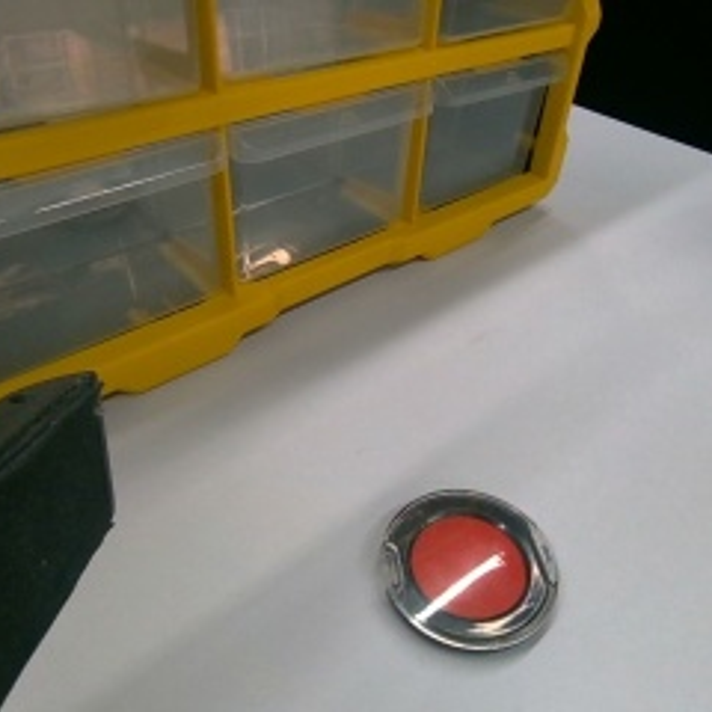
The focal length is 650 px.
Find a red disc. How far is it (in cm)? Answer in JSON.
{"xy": [470, 568], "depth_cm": 22.5}
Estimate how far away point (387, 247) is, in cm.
36.1
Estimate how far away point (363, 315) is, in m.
0.346
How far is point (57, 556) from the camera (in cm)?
7.2
